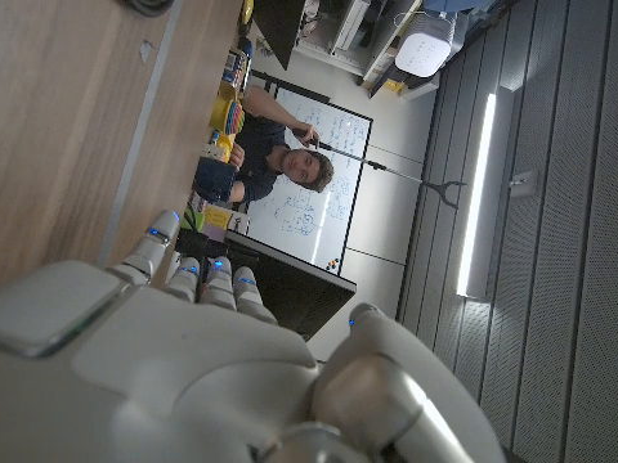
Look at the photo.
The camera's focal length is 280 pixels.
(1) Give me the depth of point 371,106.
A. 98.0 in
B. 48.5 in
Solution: A
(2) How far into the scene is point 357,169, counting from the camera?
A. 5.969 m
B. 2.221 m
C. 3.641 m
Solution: B
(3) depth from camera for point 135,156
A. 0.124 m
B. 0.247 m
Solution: B
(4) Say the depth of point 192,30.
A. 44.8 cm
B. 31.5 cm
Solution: B
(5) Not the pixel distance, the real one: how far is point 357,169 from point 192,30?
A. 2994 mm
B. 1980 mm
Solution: B
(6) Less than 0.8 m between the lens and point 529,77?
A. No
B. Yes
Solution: A
